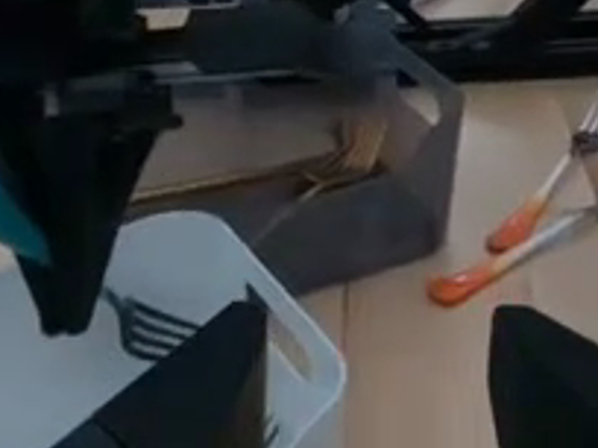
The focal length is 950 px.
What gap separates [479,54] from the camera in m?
0.654

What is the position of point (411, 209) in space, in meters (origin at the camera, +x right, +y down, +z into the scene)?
(0.056, -0.008, 0.471)

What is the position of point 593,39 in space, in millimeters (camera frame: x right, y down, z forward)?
(207, -130, 661)

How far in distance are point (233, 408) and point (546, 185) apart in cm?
47.9

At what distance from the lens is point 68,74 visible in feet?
0.957

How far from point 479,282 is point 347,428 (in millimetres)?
113

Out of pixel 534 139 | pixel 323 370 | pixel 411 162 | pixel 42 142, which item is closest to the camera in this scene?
pixel 42 142

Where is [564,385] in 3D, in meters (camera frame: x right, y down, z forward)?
(0.023, 0.014, 0.084)

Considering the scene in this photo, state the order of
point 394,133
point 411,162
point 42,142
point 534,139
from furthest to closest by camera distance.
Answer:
point 534,139
point 394,133
point 411,162
point 42,142

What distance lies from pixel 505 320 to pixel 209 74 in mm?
190

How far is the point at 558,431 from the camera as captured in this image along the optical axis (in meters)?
0.086

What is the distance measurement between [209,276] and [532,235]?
0.190 m

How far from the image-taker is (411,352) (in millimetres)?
432

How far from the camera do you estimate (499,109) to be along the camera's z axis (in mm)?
621

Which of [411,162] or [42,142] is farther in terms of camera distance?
[411,162]

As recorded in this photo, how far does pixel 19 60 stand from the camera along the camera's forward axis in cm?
28.5

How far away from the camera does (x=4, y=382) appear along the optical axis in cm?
38.5

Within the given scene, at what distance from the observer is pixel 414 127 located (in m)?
0.520

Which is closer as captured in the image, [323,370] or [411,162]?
[323,370]

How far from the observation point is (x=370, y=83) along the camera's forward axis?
58.0 cm

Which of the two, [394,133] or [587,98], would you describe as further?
[587,98]

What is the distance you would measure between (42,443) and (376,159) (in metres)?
0.249

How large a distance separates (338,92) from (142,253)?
0.243m
